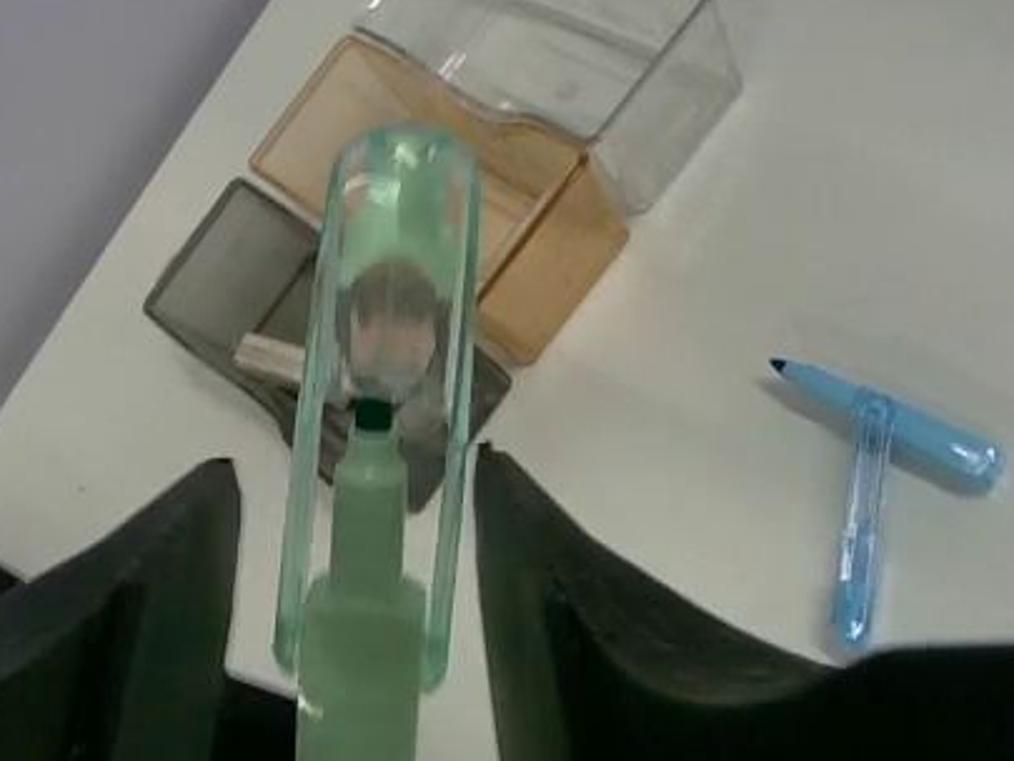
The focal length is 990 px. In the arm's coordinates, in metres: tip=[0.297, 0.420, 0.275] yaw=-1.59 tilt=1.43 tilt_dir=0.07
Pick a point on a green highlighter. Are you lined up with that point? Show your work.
Green highlighter: pixel (366, 617)
Where the gripper would land, going straight down: (355, 478)
Offset right in the picture ~ -0.004 m
Offset up in the picture ~ -0.018 m
Picture right, in the arm's axes = (cos(yaw), sin(yaw)) = (cos(-1.59), sin(-1.59)) = (-0.019, -1.000)
Picture up, in the arm's axes = (-sin(yaw), cos(yaw)) = (1.000, -0.019)
Move = offset right * picture right + offset up * picture up = -0.004 * (-0.019, -1.000) + (-0.018) * (1.000, -0.019) = (-0.018, 0.004) m
New position = tip + move = (0.297, 0.420) + (-0.018, 0.004) = (0.279, 0.424) m
Length of the move = sqrt((-0.018)**2 + 0.004**2) = 0.018 m
Lined up (within 0.02 m)? 0.018 < 0.02, so yes
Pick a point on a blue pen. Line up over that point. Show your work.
Blue pen: pixel (962, 454)
Where the gripper would land, going straight down: (355, 478)
Offset right in the picture ~ 0.083 m
Offset up in the picture ~ 0.068 m
Picture right, in the arm's axes = (cos(yaw), sin(yaw)) = (cos(-1.59), sin(-1.59)) = (-0.019, -1.000)
Picture up, in the arm's axes = (-sin(yaw), cos(yaw)) = (1.000, -0.019)
Move = offset right * picture right + offset up * picture up = 0.083 * (-0.019, -1.000) + 0.068 * (1.000, -0.019) = (0.066, -0.084) m
New position = tip + move = (0.297, 0.420) + (0.066, -0.084) = (0.363, 0.336) m
Length of the move = sqrt(0.066**2 + (-0.084)**2) = 0.107 m
Already lined up (within 0.02 m)? 0.107 >= 0.02, so no
